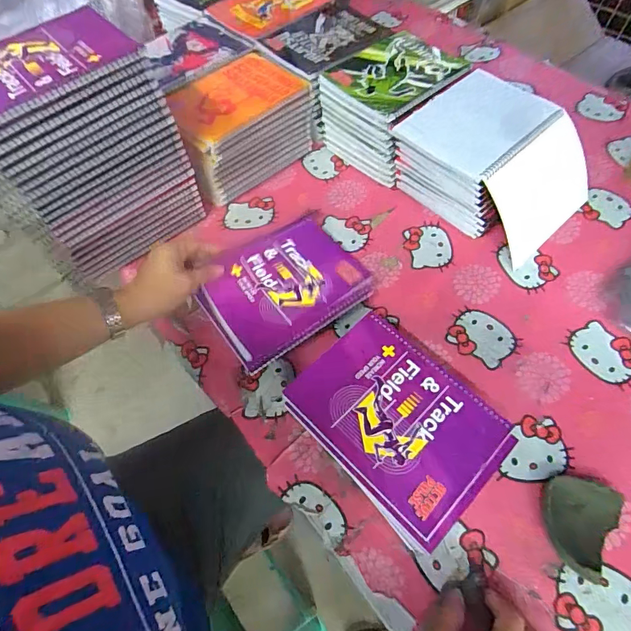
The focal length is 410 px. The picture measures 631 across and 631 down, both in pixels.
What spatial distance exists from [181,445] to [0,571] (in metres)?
0.374

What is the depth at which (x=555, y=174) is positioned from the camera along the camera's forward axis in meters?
0.593

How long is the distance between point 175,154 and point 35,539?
49.0 cm

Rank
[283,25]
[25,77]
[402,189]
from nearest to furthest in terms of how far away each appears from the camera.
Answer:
[25,77] < [402,189] < [283,25]

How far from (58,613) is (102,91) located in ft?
1.586

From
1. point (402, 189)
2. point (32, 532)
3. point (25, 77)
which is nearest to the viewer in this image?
point (32, 532)

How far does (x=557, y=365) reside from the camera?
510mm

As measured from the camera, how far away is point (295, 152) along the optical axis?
70.8cm

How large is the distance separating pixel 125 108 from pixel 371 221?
36.5 centimetres

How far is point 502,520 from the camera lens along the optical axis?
1.399ft

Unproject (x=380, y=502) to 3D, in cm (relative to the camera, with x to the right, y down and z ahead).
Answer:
(6.3, 18.0, 38.8)

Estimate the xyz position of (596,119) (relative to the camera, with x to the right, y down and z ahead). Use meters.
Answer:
(0.499, -0.348, 0.727)

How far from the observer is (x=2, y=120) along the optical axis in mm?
404

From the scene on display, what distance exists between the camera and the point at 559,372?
1.658ft

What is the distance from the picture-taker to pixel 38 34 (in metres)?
0.486

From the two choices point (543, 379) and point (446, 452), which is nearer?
point (446, 452)

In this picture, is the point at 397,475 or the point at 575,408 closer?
the point at 397,475

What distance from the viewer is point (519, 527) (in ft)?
1.385

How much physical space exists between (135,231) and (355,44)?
1.577 feet

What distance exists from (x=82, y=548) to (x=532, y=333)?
52.9 centimetres

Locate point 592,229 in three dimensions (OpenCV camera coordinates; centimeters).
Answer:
(41.5, -12.9, 61.3)

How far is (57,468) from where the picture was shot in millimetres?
238

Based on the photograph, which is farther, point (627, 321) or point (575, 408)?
point (627, 321)
